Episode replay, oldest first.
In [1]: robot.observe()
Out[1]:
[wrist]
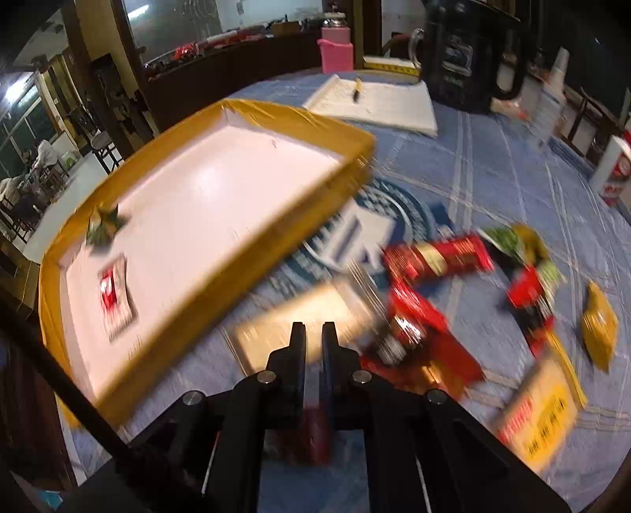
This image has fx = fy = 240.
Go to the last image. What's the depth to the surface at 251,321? 13.3 cm
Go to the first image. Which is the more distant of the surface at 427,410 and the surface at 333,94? the surface at 333,94
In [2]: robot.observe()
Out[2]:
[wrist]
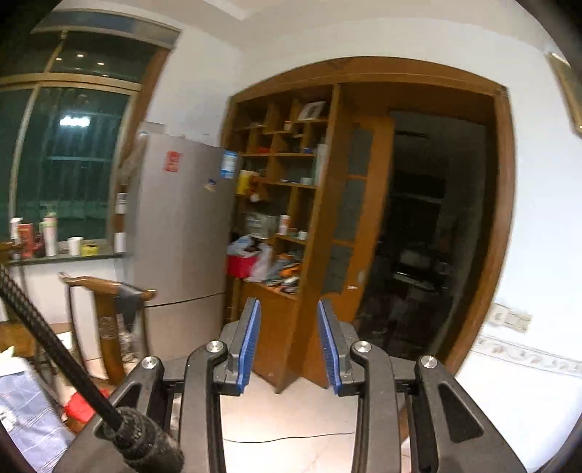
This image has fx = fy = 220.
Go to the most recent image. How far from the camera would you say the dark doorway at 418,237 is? 156.3 cm
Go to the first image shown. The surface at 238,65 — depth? 85.5 cm
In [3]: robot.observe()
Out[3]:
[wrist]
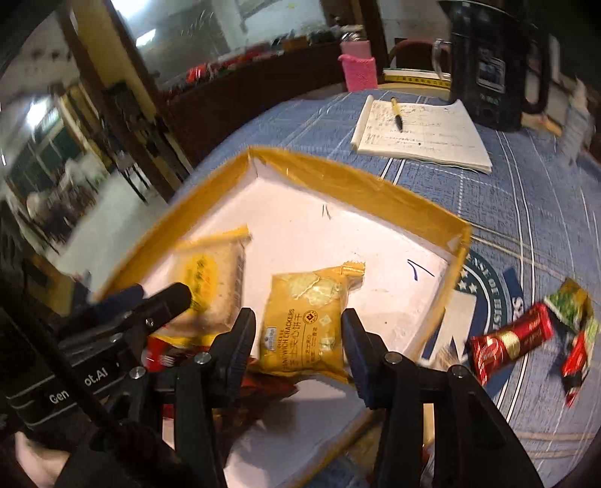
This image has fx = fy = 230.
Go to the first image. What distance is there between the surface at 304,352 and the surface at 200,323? 6.9 cm
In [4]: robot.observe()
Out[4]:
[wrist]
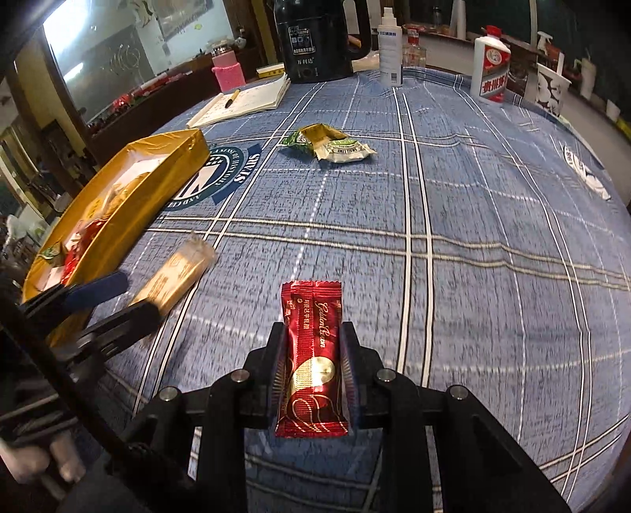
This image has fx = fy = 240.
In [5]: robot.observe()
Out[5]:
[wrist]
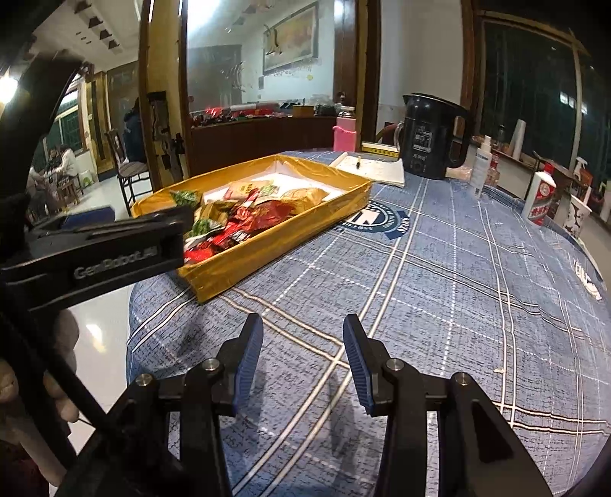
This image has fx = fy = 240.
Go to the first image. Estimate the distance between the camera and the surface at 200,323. 12.7 cm
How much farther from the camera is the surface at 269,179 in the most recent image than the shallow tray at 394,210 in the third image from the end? 28.8 cm
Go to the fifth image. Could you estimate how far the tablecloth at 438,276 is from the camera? 23.7 cm
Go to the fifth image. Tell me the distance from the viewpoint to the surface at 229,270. 20.3 cm
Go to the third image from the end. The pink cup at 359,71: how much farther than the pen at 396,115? 12.7 cm
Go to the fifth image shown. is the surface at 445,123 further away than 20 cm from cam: yes
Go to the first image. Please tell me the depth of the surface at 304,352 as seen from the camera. 9.6 cm
